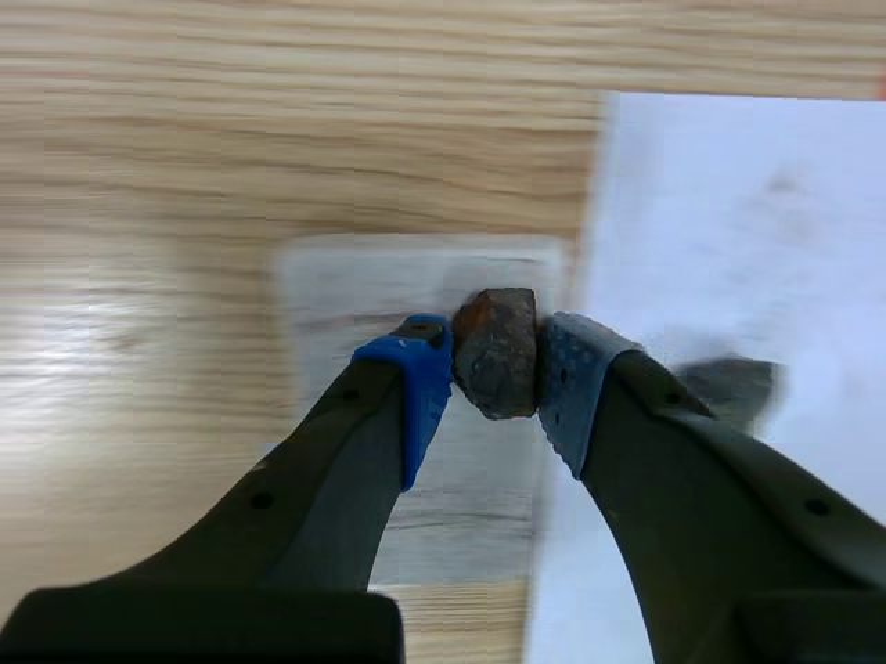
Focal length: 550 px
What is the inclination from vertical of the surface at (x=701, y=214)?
Approximately 90 degrees
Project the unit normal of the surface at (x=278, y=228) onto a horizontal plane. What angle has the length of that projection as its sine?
Approximately 0 degrees
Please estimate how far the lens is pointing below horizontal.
Approximately 63 degrees
